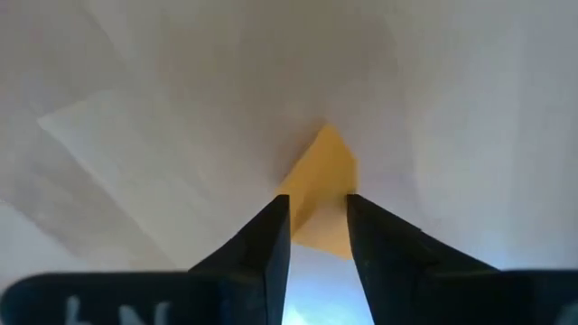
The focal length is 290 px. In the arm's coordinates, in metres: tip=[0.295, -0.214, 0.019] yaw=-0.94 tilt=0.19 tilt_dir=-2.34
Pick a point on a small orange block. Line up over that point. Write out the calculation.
Small orange block: pixel (322, 185)
Going straight down, the gripper lands at: (310, 177)
Gap right in the picture: about 0.006 m
Gap up in the picture: about -0.005 m
Picture right, in the arm's axes = (cos(yaw), sin(yaw)) = (cos(-0.94), sin(-0.94)) = (0.590, -0.808)
Picture up, in the arm's axes = (-sin(yaw), cos(yaw)) = (0.808, 0.590)
Move = gap right * picture right + gap up * picture up = 0.006 * (0.590, -0.808) + (-0.005) * (0.808, 0.590) = (-0.001, -0.008) m
Target = tip + move = (0.295, -0.214) + (-0.001, -0.008) = (0.294, -0.222) m
Length of the move = sqrt((-0.001)^2 + (-0.008)^2) = 0.008 m
Already lined up (within 0.02 m)? 0.008 < 0.02, so yes
